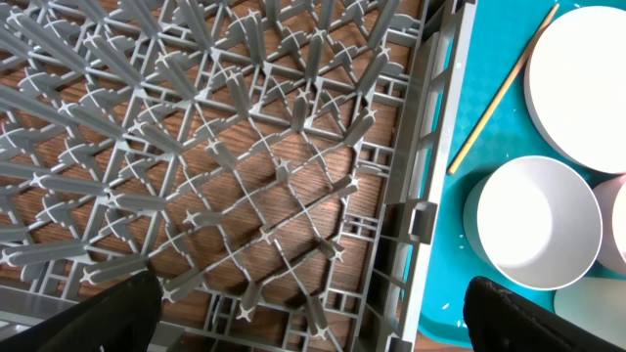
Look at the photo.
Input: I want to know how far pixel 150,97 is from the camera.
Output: 29.9 cm.
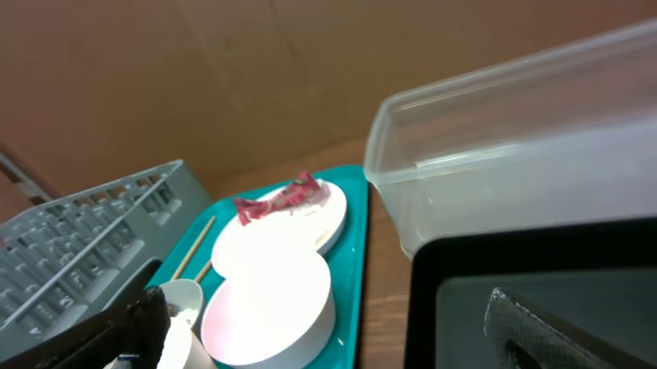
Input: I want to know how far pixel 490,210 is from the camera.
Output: 26.3 cm.
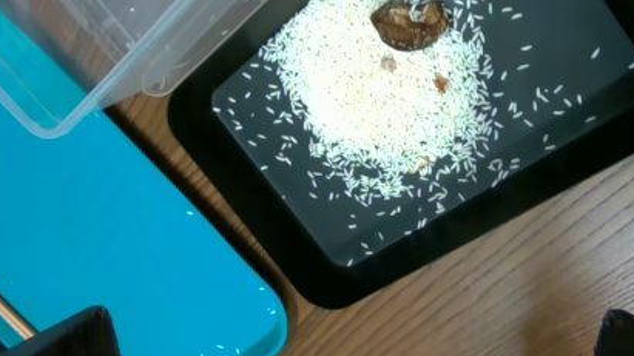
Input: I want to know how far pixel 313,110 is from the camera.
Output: 34.4 cm.
